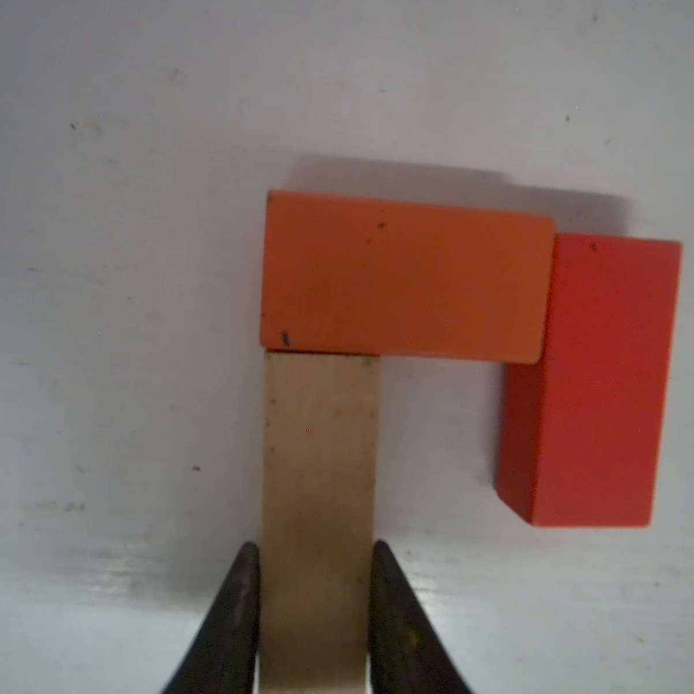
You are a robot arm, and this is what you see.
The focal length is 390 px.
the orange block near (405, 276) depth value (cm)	7.9
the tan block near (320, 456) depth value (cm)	8.1
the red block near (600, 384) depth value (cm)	8.3
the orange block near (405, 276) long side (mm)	59
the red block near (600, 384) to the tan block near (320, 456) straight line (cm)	6.2
